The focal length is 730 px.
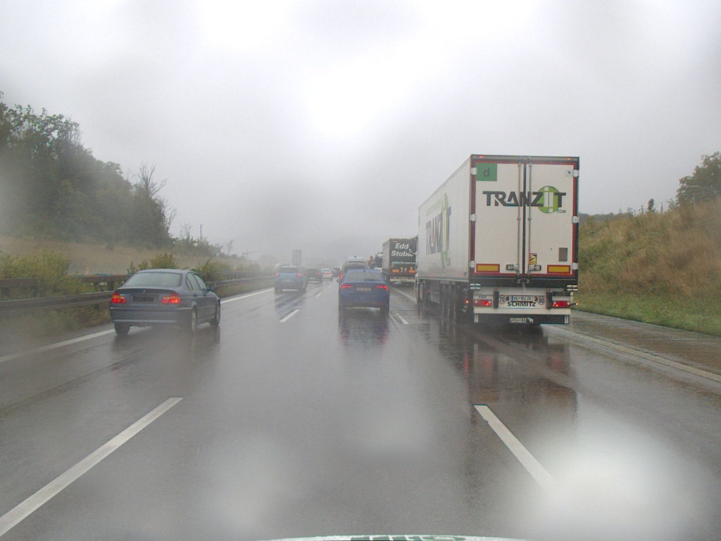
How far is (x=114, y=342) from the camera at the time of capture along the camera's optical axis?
15.0 meters

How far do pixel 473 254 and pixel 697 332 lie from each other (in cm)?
704

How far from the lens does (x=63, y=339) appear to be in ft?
48.7

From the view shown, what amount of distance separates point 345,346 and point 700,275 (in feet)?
47.4

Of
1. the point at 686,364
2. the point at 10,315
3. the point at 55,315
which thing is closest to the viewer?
the point at 686,364

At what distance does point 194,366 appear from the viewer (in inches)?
603

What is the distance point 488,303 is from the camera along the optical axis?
55.7 feet

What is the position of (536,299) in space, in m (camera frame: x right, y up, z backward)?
(4.15, -0.64, -17.06)

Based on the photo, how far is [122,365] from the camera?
15076 mm

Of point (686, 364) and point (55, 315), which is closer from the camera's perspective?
point (686, 364)

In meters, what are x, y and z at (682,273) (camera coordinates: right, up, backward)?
(13.16, -0.12, -29.54)

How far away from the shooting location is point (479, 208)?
1698 cm

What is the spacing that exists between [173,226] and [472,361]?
24.1 ft

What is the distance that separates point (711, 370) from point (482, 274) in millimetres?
6473

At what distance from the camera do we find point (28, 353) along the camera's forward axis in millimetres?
12771

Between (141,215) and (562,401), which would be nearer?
(141,215)

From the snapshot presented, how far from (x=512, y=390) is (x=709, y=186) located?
121 ft

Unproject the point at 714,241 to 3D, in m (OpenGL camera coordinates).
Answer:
(14.80, 1.14, -30.16)

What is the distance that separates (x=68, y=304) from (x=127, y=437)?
466 inches

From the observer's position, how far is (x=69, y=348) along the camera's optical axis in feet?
44.1

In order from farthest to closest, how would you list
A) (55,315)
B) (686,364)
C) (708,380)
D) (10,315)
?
(55,315), (10,315), (686,364), (708,380)

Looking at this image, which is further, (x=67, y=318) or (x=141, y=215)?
(x=67, y=318)

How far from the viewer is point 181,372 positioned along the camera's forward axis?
1512 centimetres
